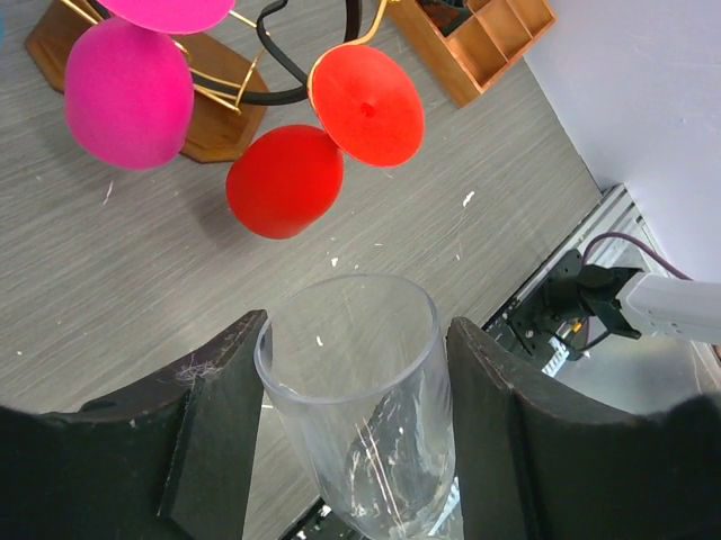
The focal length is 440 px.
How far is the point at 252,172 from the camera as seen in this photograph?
33.3 cm

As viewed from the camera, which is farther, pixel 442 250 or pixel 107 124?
pixel 442 250

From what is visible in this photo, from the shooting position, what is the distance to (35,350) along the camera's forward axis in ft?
1.226

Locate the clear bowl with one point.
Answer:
(361, 450)

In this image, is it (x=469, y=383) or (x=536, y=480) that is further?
(x=469, y=383)

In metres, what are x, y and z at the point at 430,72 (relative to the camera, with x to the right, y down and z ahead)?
(0.101, -0.289, 0.635)

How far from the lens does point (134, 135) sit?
292mm

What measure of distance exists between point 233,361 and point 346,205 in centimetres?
44.0

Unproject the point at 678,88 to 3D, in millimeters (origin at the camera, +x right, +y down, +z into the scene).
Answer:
(489, -283, 671)

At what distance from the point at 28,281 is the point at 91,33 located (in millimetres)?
232

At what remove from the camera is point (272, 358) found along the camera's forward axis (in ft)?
0.475

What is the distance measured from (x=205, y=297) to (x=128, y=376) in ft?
0.326

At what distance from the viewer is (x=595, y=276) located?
0.579 meters

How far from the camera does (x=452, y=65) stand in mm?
608

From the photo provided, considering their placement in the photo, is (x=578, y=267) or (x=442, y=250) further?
(x=578, y=267)

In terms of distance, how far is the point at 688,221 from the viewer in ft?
2.514

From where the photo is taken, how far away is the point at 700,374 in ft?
2.718

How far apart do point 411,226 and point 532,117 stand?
1.082 ft
